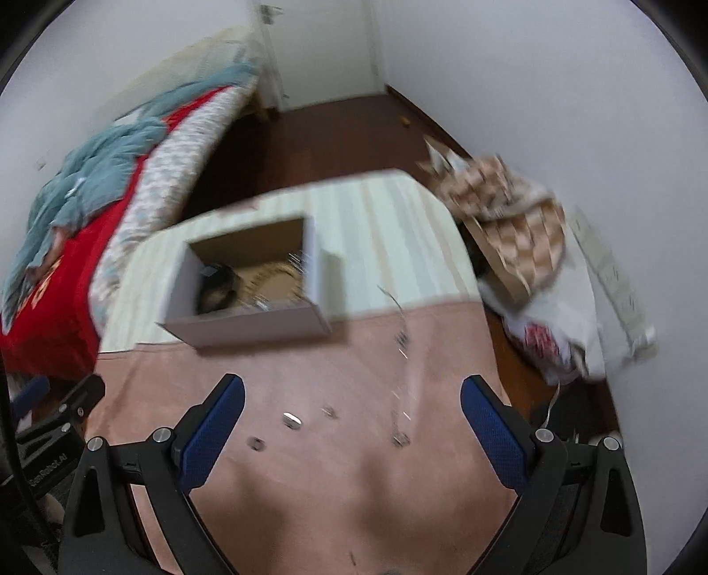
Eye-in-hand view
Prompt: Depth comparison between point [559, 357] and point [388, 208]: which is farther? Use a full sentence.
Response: For point [559, 357] versus point [388, 208], the deeper object is point [559, 357].

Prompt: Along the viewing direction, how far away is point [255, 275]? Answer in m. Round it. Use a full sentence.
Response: The distance from the camera to point [255, 275] comes out to 0.34 m.

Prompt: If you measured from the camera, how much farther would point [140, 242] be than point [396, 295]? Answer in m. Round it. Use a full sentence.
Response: The front-to-back separation from point [396, 295] back to point [140, 242] is 0.16 m.

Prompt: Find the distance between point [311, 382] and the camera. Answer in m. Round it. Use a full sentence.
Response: Point [311, 382] is at a depth of 0.26 m.

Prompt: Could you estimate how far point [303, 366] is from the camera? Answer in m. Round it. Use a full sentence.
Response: Point [303, 366] is at a depth of 0.27 m.

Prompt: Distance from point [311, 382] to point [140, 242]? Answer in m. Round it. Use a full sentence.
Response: As the crow flies, point [140, 242] to point [311, 382] is 0.52 m.

